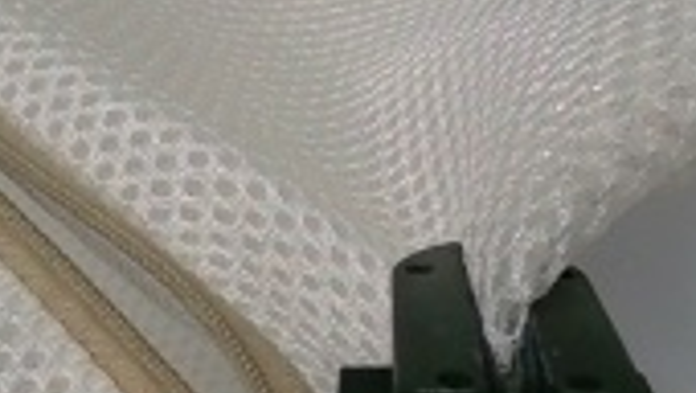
(1) What's the depth to the spot at column 59, row 108? Report lengths in centimetres. Answer in a sentence.
Solution: It's about 13.0 cm away.
(2) Could you tell me how far apart the spot at column 96, row 235 and the spot at column 673, row 329 really are? Report lengths in centimetres. Tell me briefly.
Solution: 10.8 cm or so.
(3) hey which is further back, the spot at column 96, row 235 or the spot at column 411, row 374
Tell me briefly.
Solution: Looks like the spot at column 96, row 235.
(4) For this image, determine the depth of the spot at column 47, row 96. Report lengths in centimetres. Answer in a sentence.
Solution: It's 13.2 cm away.
